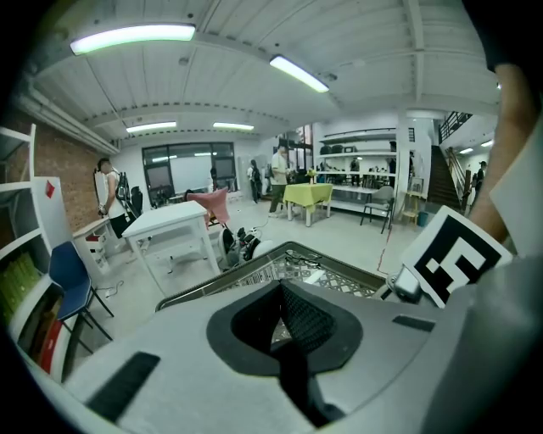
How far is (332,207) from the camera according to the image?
343.4cm

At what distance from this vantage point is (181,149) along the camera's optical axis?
348.6cm

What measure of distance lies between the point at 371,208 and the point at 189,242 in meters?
2.660

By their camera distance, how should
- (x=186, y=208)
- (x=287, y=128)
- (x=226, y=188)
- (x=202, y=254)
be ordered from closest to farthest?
(x=186, y=208) < (x=202, y=254) < (x=226, y=188) < (x=287, y=128)

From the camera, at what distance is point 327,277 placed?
405 millimetres

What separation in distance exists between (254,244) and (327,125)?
939.4 centimetres

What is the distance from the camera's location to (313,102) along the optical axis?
242.0 centimetres

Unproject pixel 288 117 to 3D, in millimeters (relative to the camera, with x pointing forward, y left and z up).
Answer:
(3367, -365, 3083)

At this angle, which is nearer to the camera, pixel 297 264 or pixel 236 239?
pixel 297 264

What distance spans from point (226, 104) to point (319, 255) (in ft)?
12.022

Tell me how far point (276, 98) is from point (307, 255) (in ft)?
11.196

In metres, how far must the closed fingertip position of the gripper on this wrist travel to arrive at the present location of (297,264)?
0.406

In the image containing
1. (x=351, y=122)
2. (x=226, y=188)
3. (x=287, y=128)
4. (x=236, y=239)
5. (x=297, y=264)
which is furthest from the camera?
(x=351, y=122)

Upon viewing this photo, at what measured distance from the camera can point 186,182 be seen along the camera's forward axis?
3.931 m

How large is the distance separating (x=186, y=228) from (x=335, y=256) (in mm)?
1670

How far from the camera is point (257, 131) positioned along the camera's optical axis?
4.263 meters

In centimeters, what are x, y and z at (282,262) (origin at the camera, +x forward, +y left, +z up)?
(50.0, -2.4, -18.4)

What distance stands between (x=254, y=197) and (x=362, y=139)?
3.762 meters

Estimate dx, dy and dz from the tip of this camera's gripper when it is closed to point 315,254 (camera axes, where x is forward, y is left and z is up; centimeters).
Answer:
(39.9, -15.4, -10.5)

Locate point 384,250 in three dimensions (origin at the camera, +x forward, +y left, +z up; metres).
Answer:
(1.409, -1.477, -0.459)

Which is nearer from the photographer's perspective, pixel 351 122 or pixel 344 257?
pixel 344 257

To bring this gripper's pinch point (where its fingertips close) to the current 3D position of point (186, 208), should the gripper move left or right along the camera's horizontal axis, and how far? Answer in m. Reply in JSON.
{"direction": "left", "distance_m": 0.807}

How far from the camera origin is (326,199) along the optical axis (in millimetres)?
2532

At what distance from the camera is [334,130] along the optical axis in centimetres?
694.7

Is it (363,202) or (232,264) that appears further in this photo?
(363,202)

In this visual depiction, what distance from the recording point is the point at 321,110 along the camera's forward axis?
2792 millimetres

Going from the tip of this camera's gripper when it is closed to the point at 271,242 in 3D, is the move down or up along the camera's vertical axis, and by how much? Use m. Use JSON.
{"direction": "down", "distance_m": 0.178}
